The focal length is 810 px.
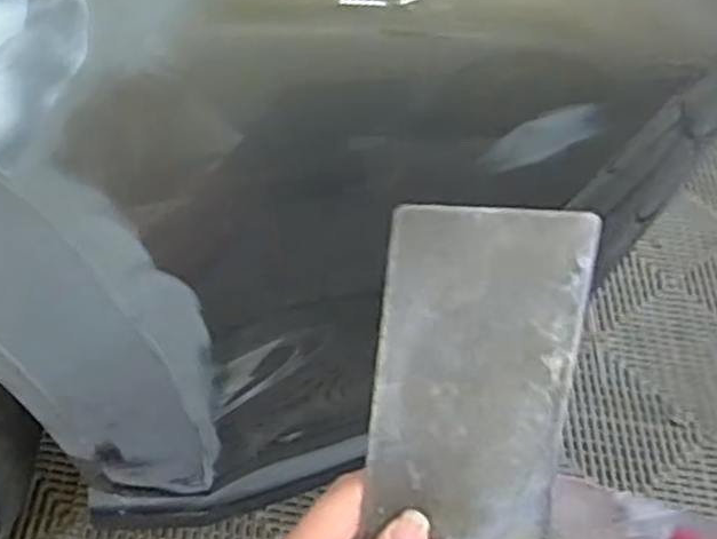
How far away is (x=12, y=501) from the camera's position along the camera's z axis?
59.8cm

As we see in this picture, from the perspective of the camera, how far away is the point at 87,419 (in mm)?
479

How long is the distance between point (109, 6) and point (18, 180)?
80 mm

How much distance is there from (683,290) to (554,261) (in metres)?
1.059

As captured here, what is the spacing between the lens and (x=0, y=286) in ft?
1.237

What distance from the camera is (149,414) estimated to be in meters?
0.483

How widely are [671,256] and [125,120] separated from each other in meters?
1.202

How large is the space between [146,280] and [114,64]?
11.1cm

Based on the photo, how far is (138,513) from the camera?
1.987ft

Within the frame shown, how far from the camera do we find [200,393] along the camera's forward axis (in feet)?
1.558

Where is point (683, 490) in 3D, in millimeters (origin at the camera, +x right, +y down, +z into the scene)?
(402, 287, 1111)

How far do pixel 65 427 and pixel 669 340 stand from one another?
3.307ft

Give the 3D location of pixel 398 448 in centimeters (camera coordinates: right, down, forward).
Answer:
(1.6, 7.9, 36.1)

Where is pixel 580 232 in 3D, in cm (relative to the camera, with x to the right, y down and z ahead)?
(8.6, -1.2, 36.4)

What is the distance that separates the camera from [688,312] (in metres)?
1.318

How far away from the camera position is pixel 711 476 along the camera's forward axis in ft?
3.708

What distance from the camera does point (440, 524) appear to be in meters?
0.370

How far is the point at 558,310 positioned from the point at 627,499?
8.2cm
